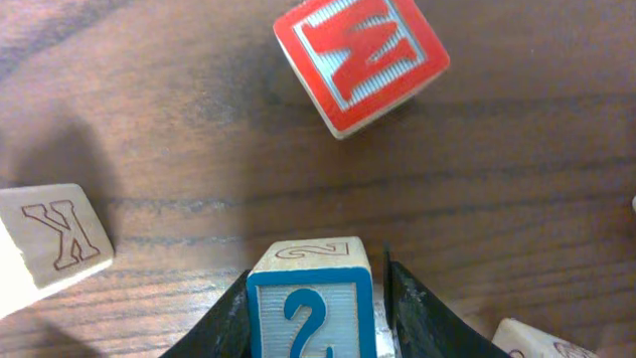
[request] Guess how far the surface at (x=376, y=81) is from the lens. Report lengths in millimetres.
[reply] 75 mm.
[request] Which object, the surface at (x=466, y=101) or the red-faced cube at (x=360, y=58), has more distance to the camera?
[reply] The surface at (x=466, y=101).
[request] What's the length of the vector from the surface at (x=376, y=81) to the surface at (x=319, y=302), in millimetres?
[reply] 52 mm.
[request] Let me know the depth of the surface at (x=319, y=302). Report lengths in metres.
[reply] 0.075 m.
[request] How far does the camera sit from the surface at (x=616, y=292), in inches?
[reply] 4.1 in.
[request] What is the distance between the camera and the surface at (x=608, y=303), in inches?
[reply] 4.1 in.
